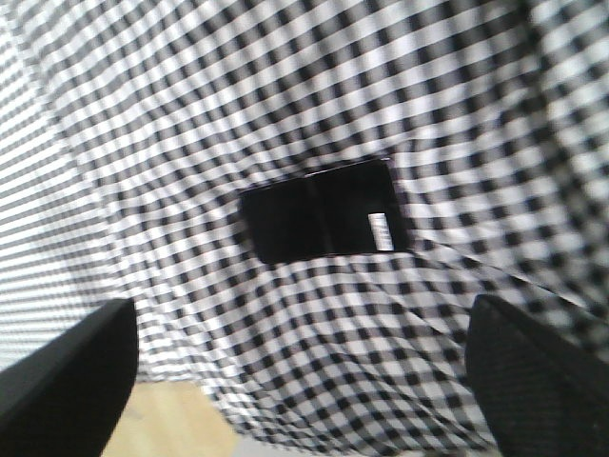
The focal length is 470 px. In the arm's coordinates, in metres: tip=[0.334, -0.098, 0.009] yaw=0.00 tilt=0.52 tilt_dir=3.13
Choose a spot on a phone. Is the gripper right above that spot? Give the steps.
Phone: pixel (324, 224)
Spot straight below the gripper: (479, 154)
Gap right in the picture ≈ -0.118 m
Gap up in the picture ≈ -0.079 m
Picture right, in the arm's axes = (cos(yaw), sin(yaw)) = (cos(0.00), sin(0.00)) = (1.000, 0.000)
Picture up, in the arm's axes = (-sin(yaw), cos(yaw)) = (0.000, 1.000)
Move = gap right × picture right + gap up × picture up = -0.118 × (1.000, 0.000) + (-0.079) × (0.000, 1.000) = (-0.118, -0.079) m
New position = tip + move = (0.334, -0.098) + (-0.118, -0.079) = (0.216, -0.177) m
Distance to move = √((-0.118)² + (-0.079)²) = 0.142 m
Lined up (within 0.02 m)? 0.142 ≥ 0.02, so no
